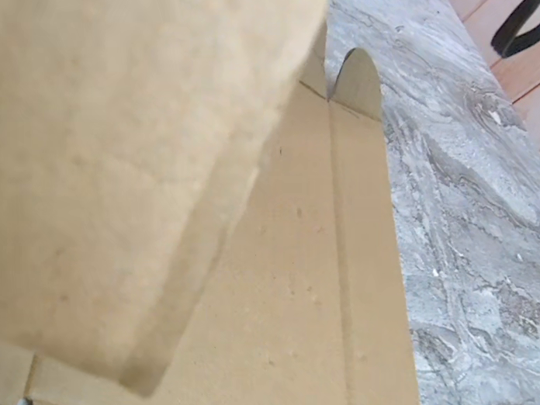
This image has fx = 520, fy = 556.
> Quick sanity check: pixel x=358, y=208 more than 20 centimetres out from the camera? Yes or no?
Yes.
> Could you estimate how far pixel x=313, y=256 is from the camera?
About 30.2 centimetres.
> Is the distance from the camera to pixel x=413, y=70 greater than the distance to pixel x=388, y=307? Yes or no?
Yes.
> I'd like the distance from the camera to pixel x=195, y=209.
About 6.4 centimetres.
